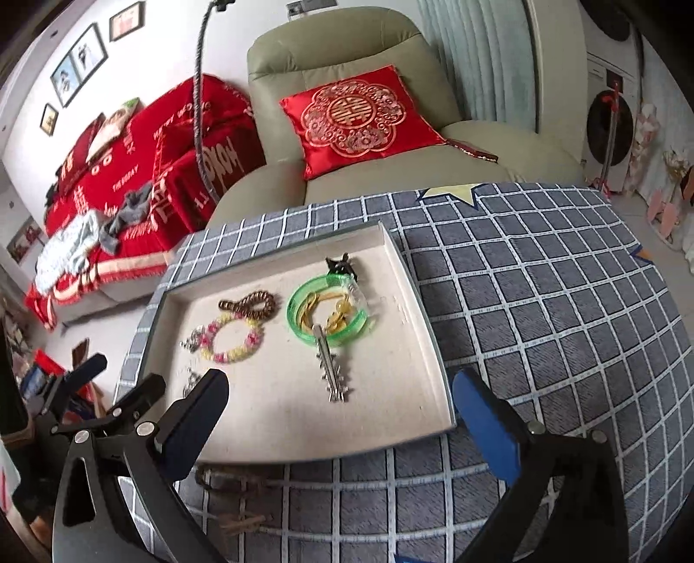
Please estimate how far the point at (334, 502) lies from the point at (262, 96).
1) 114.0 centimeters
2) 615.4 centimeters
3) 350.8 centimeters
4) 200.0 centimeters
1

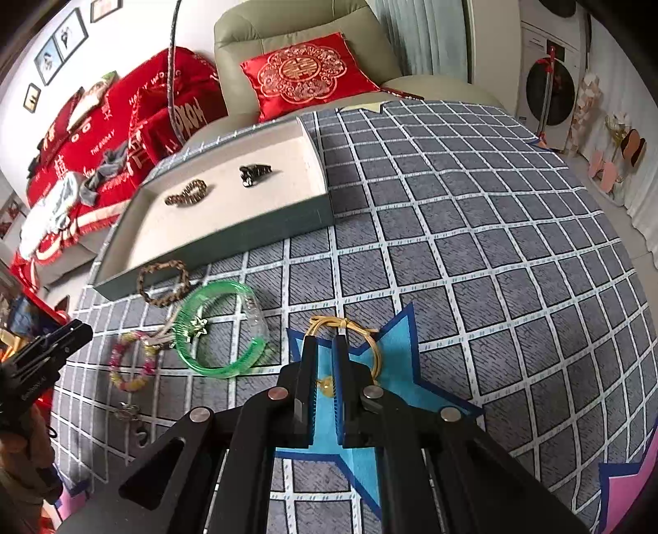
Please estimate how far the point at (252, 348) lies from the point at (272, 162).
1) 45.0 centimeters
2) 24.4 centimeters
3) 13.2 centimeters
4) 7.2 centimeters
2

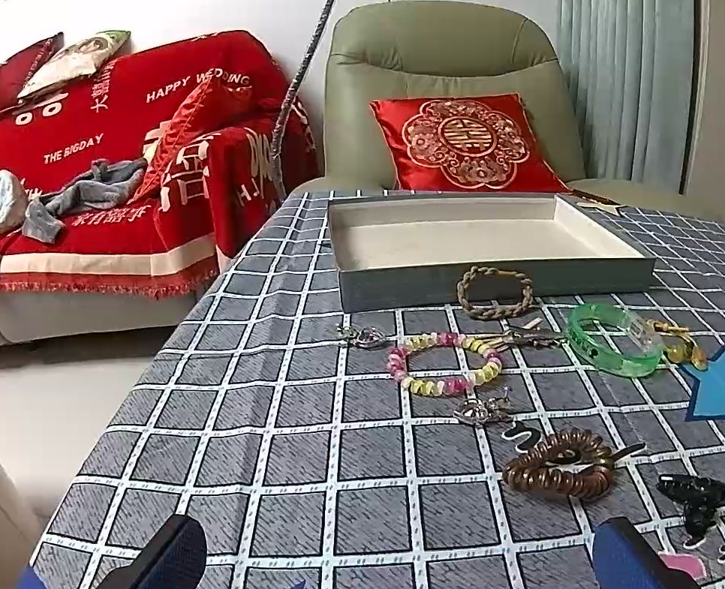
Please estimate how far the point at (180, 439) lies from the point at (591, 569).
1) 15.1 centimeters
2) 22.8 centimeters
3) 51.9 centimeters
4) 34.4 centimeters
2

